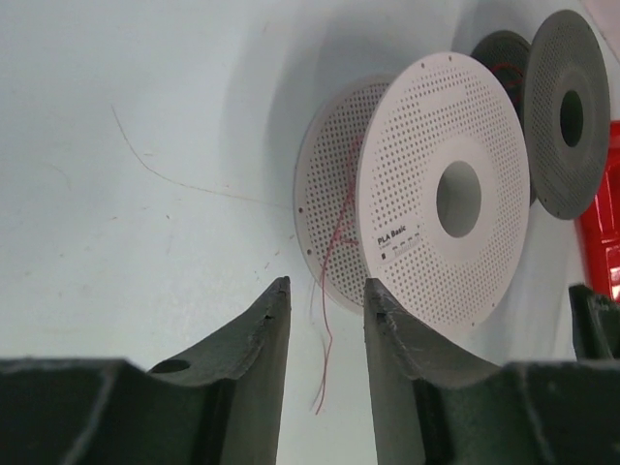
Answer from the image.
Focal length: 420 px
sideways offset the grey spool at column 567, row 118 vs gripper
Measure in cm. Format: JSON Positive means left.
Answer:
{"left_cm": -23.9}
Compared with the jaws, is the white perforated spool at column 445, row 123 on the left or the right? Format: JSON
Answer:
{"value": "right"}
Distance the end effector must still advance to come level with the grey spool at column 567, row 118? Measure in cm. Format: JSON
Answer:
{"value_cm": 27.5}
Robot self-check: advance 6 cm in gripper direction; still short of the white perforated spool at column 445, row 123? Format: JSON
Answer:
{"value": true}
